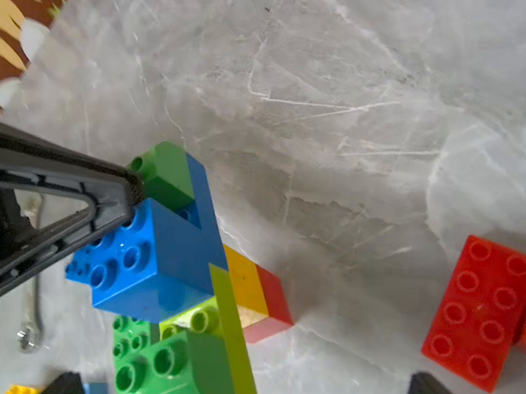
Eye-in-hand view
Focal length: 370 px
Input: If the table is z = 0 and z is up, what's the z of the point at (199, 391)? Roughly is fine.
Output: 12 centimetres
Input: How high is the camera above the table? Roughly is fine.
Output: 23 centimetres
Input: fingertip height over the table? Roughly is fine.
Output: 14 centimetres
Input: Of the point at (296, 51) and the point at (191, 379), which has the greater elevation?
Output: the point at (191, 379)
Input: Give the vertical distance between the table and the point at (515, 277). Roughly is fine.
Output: 2 centimetres
